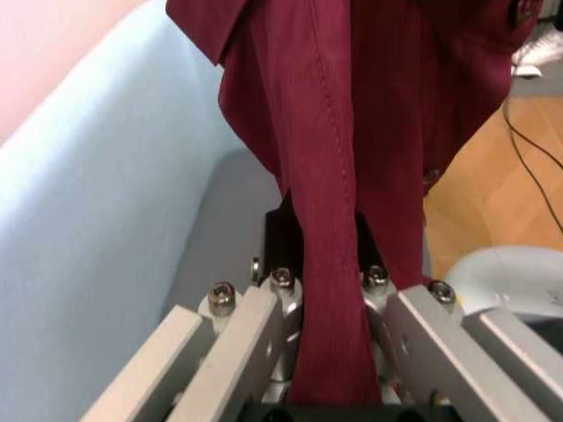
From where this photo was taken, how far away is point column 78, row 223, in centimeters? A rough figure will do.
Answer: Approximately 52 cm.
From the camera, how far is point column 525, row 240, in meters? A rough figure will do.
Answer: It's about 1.13 m away.
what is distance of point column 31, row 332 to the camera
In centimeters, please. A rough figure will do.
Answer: It's about 45 cm away.
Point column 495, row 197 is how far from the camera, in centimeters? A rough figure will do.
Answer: Maybe 124 cm.
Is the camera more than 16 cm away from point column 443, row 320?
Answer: Nope.
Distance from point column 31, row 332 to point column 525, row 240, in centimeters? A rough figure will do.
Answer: Just about 146 cm.
